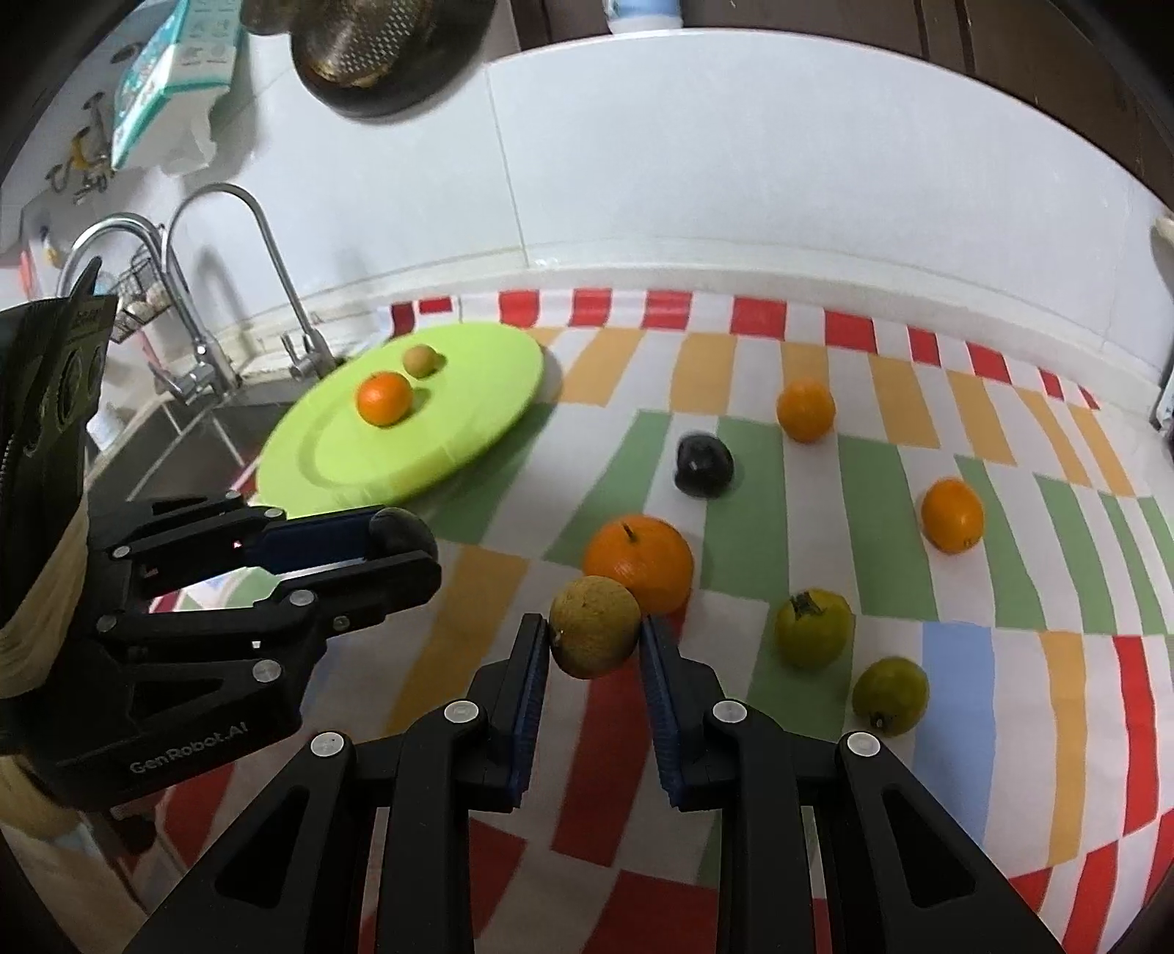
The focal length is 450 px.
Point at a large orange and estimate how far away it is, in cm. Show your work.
Pixel: (637, 551)
Opposite edges: (598, 530), (690, 591)
Apparent size = √((690 - 598)² + (591 - 530)²) = 110 px
Actual size ≈ 3.9 cm
Depth = focal length · actual size / apparent size = 450 · 3.9 / 110 = 16.0 cm
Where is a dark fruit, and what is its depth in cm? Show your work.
Pixel: (703, 459)
Opposite edges: (701, 497), (708, 433)
Apparent size = √((708 - 701)² + (497 - 433)²) = 64 px
Actual size ≈ 2.9 cm
Depth = focal length · actual size / apparent size = 450 · 2.9 / 64 = 20.4 cm
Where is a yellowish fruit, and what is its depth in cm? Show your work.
Pixel: (593, 614)
Opposite edges: (595, 576), (595, 677)
Apparent size = 677 - 576 = 101 px
Actual size ≈ 2.7 cm
Depth = focal length · actual size / apparent size = 450 · 2.7 / 101 = 12.0 cm
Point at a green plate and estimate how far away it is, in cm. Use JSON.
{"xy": [323, 461], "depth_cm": 26.9}
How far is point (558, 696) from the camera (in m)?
0.152
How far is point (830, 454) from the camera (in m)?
0.216
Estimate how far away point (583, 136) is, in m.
0.265
